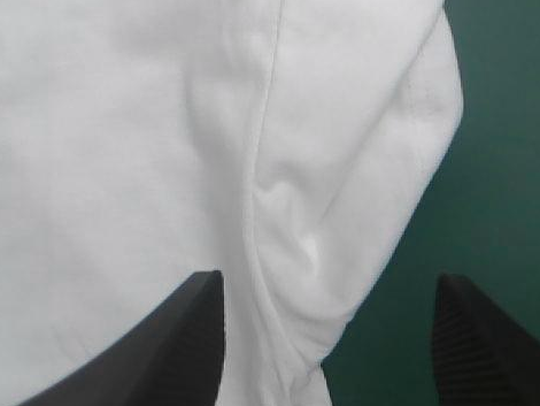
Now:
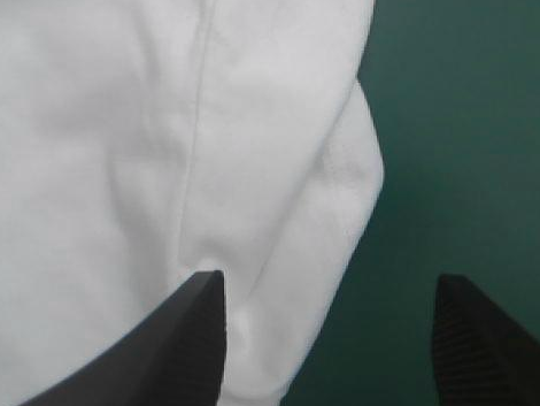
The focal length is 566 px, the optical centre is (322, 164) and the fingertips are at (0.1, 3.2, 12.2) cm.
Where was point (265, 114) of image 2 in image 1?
[348, 37]
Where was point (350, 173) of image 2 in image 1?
[429, 106]
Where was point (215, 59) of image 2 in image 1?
out of view
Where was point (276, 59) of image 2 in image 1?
out of view
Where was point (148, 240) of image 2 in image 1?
[223, 161]
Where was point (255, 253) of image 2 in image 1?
[329, 180]
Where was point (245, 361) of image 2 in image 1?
[313, 284]
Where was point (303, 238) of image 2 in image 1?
[378, 169]
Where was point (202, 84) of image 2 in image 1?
[285, 2]
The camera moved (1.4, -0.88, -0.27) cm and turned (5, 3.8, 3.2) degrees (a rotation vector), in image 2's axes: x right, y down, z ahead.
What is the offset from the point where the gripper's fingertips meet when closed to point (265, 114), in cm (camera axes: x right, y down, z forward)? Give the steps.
Match in image 1: (348, 37)
Lens distortion: small
With the camera's turn undone = (348, 37) rotated by (-5, -3.8, -3.2) degrees = (305, 88)
Disparity in x = 305 - 265 = 40 px
Pixels from centre = 305 - 322 = -17 px
Depth = (focal length * move right - pixels from centre * move ahead) / disparity = (566 * 1.4 - (-17) * (-0.27)) / 40 = (792.4 - 4.59) / 40 = 787.81 / 40 = 19.7 cm
Right of the camera = (x - centre x) * depth / focal length = (265 - 322) * 19.7 / 566 = -2.0 cm
Down from the camera = (y - centre y) * depth / focal length = (114 - 164) * 19.7 / 566 = -1.7 cm
From the fingertips = (right, down, depth) - fingertips = (-2.0, -1.7, 19.7) - (0.1, 3.2, 12.2) = (-2.1, -4.9, 7.5) cm
Between the fingers? no
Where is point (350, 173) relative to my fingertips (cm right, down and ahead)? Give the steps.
Match in image 1: (429, 106)
Lens distortion: small
With the camera's turn undone = (429, 106) rotated by (-5, -3.8, -3.2) degrees = (388, 151)
Disparity in x = 388 - 350 = 38 px
Pixels from centre = 388 - 322 = 66 px
Depth = (focal length * move right - pixels from centre * move ahead) / disparity = (566 * 1.4 - 66 * (-0.27)) / 38 = (792.4 - (-17.82)) / 38 = 810.22 / 38 = 21.3 cm
Right of the camera = (x - centre x) * depth / focal length = (350 - 322) * 21.3 / 566 = 1.1 cm
Down from the camera = (y - centre y) * depth / focal length = (173 - 164) * 21.3 / 566 = 0.3 cm
From the fingertips = (right, down, depth) - fingertips = (1.1, 0.3, 21.3) - (0.1, 3.2, 12.2) = (1.0, -2.9, 9.1) cm
Between the fingers? no
